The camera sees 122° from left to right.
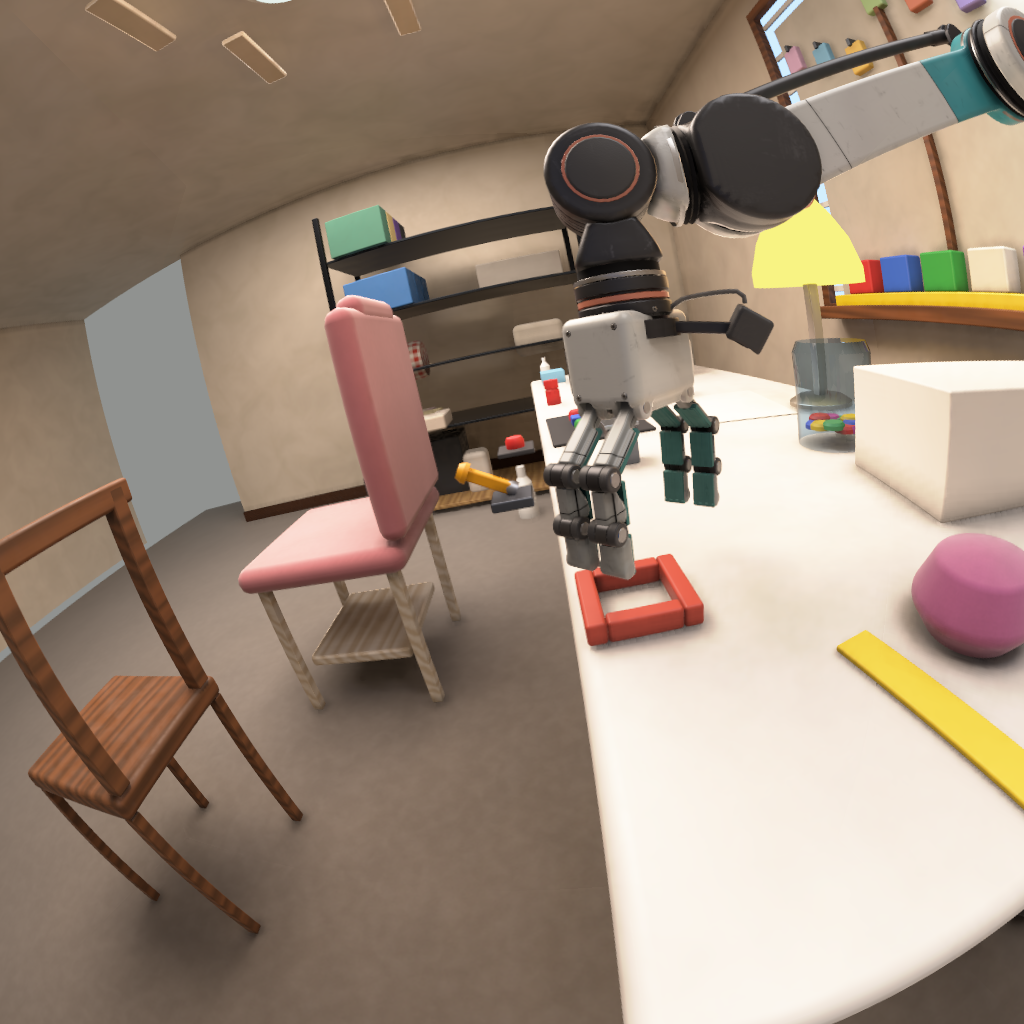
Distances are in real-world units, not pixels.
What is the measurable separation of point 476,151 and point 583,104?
37.37 inches

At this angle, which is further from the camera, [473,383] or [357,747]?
[473,383]

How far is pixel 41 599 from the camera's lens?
283.7 centimetres

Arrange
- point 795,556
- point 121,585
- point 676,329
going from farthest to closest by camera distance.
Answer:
point 121,585 > point 795,556 > point 676,329

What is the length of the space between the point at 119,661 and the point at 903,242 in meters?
3.928

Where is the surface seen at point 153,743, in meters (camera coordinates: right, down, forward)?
(-0.678, 0.438, 0.660)

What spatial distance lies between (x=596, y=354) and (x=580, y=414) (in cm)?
4.6

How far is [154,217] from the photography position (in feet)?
7.795

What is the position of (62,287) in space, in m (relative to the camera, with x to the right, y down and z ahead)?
(-3.905, -1.950, 2.549)

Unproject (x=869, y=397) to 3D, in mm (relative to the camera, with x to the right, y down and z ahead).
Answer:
(422, -135, 449)

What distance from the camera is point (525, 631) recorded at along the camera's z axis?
1723 millimetres

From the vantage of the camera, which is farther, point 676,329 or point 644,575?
point 644,575

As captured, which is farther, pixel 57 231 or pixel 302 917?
pixel 57 231

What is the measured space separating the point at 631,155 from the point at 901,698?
35.0 cm

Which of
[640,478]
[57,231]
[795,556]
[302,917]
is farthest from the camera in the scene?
[57,231]

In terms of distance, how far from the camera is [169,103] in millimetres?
1292

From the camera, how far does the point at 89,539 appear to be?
11.731 feet

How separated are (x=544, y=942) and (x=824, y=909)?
0.863 m

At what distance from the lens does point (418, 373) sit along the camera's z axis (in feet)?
10.548

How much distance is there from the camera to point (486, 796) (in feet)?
3.453

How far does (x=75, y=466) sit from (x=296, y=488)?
8.443ft

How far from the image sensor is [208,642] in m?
2.041

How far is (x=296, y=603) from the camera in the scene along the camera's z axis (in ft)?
7.554
